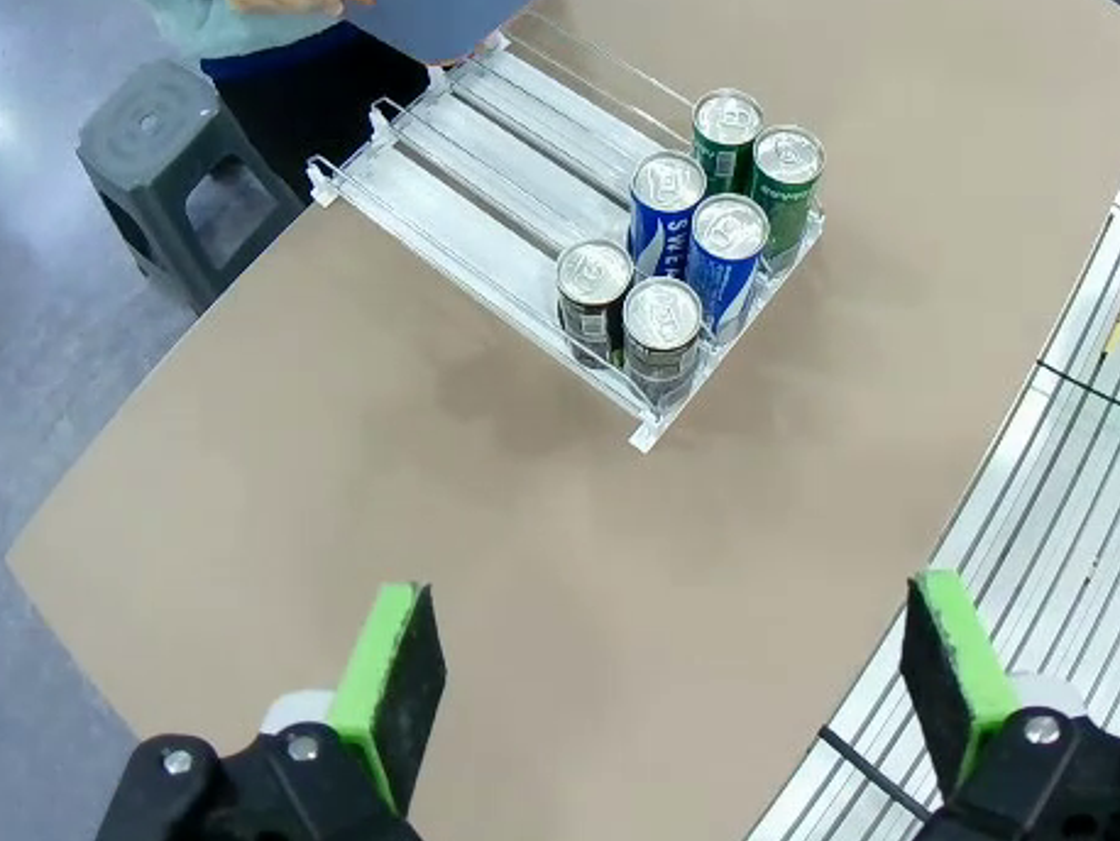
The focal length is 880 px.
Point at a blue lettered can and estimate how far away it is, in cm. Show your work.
Position in the image: (727, 226)
Edges: (688, 265), (758, 273)
Size in pixels = √((758 - 688)² + (273 - 265)²) = 70 px
Actual size ≈ 4.9 cm
Distance = focal length · actual size / size in pixels = 880 · 4.9 / 70 = 61.6 cm
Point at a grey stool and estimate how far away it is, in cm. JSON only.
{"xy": [162, 135], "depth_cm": 133.1}
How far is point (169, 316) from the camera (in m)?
1.62
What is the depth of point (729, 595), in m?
0.62
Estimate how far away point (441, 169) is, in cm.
75.7
